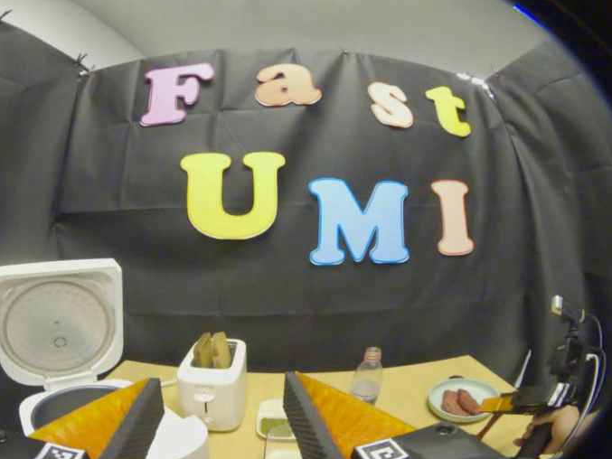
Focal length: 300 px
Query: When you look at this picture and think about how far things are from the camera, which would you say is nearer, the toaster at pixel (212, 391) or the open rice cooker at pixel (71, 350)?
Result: open rice cooker
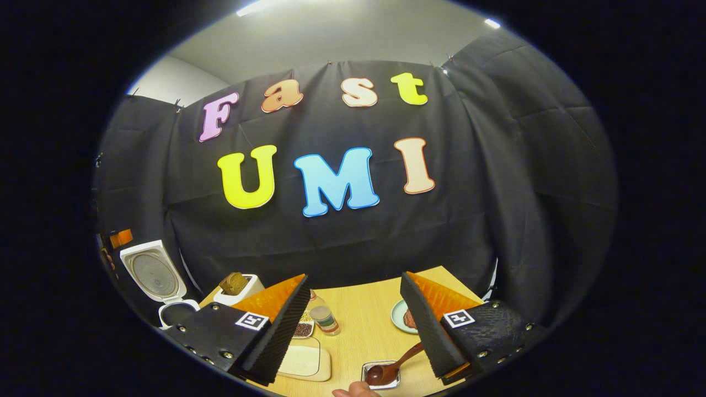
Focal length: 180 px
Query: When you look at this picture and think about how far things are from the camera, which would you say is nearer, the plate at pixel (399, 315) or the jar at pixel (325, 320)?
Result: jar
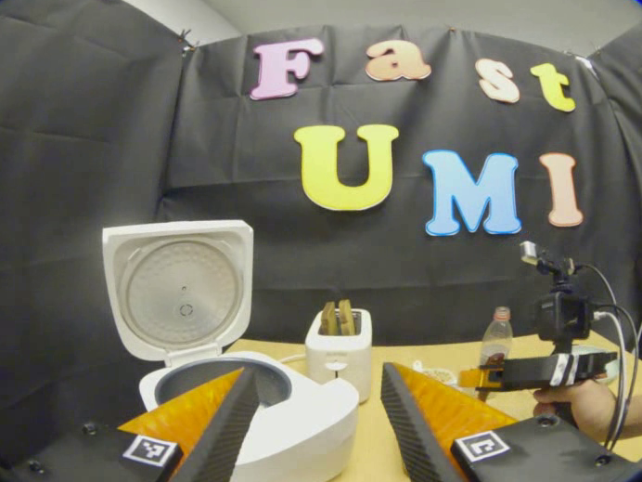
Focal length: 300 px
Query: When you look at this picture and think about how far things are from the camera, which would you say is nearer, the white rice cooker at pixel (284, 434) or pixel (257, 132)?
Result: white rice cooker at pixel (284, 434)
